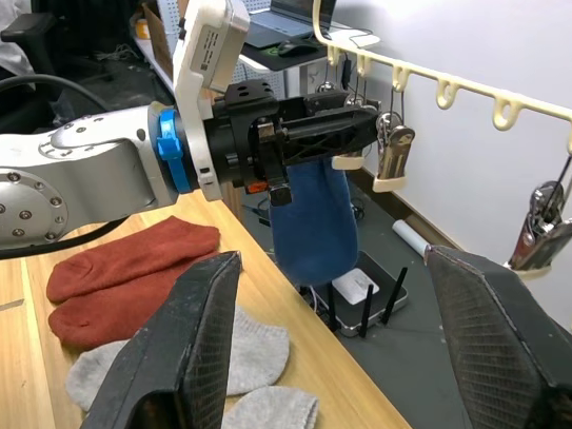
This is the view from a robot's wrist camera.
Question: Is point (x=22, y=356) nearer to the camera than point (x=393, y=410), or the other way round?
Answer: point (x=393, y=410)

Question: Between point (x=393, y=410) and point (x=273, y=368), how far is it in millimetres?
Answer: 115

Question: Find the depth of point (x=273, y=368). Measure in millimetres.
Answer: 388

Question: Does point (x=346, y=267) fall at a range of less than 600mm from the camera? (Y/N)
Answer: Y.

Question: What is the direct line distance between point (x=346, y=267) and point (x=196, y=418) in millimetres?
Answer: 383

